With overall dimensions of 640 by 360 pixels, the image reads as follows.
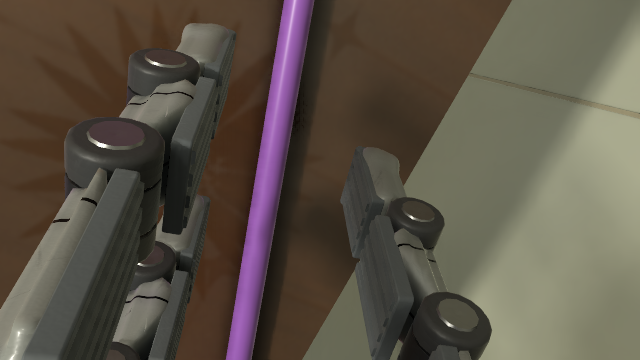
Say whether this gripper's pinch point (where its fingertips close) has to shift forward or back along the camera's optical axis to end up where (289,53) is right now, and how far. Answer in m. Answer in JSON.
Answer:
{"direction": "forward", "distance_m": 0.050}

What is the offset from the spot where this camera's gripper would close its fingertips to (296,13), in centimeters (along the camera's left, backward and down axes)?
(-0.2, -4.7, -6.5)

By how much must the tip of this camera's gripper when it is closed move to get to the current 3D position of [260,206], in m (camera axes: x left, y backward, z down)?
(0.013, -0.065, 0.005)

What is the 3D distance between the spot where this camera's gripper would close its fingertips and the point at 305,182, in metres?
0.078

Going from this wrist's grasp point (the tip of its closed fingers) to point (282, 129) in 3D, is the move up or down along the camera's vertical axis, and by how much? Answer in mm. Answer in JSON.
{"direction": "up", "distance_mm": 24}

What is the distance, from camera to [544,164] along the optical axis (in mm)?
422

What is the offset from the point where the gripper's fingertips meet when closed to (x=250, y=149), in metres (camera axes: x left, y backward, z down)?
(0.018, -0.068, -0.017)

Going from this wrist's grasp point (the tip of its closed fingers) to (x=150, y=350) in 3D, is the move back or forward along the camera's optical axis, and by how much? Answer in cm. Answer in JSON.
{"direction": "back", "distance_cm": 2.2}

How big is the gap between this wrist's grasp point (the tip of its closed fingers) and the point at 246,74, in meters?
0.077

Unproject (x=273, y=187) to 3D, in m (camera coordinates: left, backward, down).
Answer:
(0.018, -0.218, 0.003)

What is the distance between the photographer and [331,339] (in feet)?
1.959

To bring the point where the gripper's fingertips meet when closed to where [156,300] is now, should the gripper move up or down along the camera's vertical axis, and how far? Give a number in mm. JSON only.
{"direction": "down", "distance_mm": 24}

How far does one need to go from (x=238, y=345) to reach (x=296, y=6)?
0.453 feet

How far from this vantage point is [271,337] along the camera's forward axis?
249 mm

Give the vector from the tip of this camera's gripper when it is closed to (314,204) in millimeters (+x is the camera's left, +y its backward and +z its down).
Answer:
(-8, -81, 5)

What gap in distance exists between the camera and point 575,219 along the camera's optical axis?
373 millimetres

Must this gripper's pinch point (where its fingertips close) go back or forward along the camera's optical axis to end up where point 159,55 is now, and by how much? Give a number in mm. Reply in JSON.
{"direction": "back", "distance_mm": 35}

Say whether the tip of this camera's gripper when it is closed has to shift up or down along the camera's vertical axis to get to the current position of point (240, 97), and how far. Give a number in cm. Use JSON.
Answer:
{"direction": "up", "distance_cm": 3.7}
